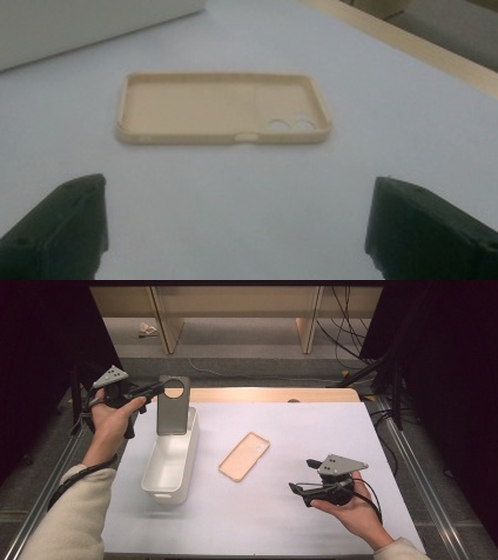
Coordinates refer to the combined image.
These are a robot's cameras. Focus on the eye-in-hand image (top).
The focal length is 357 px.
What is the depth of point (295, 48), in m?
0.37
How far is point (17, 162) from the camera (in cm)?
25.0
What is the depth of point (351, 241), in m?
0.22
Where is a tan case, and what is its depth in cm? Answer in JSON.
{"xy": [223, 107], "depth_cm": 29.9}
